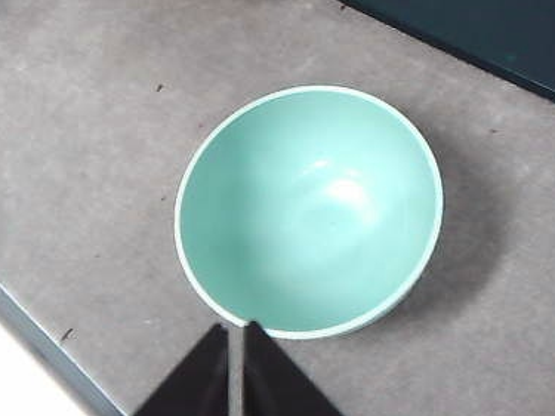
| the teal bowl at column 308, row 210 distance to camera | 349 mm |
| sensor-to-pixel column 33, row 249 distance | 392 mm |
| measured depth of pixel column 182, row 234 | 308 mm |
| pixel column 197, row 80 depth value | 407 mm |
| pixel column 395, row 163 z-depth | 320 mm |
